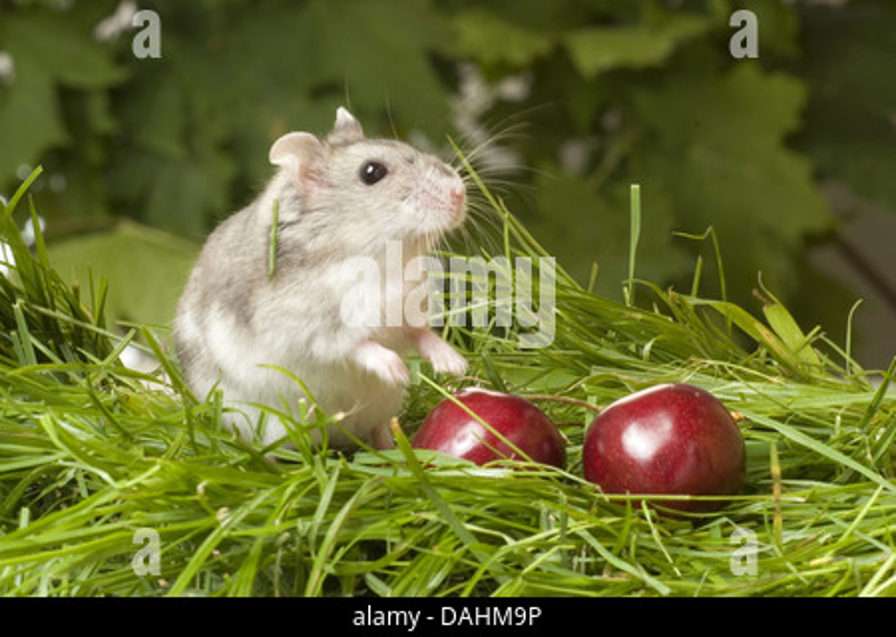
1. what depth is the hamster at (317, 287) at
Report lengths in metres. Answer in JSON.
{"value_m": 0.308}
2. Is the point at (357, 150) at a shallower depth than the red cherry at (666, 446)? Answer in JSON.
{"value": false}
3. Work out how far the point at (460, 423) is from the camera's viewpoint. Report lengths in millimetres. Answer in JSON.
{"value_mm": 284}
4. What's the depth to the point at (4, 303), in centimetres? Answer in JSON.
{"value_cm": 32.1}
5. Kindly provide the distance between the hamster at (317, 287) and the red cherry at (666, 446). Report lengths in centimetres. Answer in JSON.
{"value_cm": 6.8}
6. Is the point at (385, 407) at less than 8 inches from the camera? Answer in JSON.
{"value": false}
